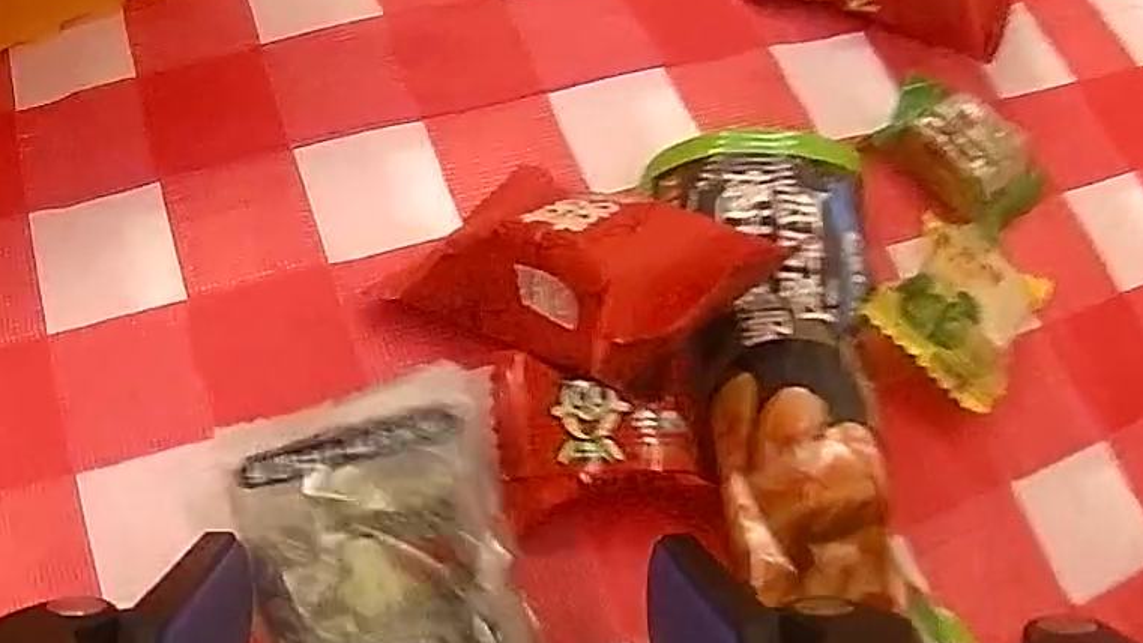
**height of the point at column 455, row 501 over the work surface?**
2.0 centimetres.

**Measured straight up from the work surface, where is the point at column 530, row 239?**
2.9 centimetres.

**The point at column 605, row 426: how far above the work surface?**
1.7 centimetres.

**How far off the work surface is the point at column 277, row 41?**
0.0 centimetres.

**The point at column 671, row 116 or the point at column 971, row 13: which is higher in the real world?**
The point at column 971, row 13.

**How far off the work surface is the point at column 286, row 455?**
1.7 centimetres.

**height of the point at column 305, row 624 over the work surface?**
1.9 centimetres.

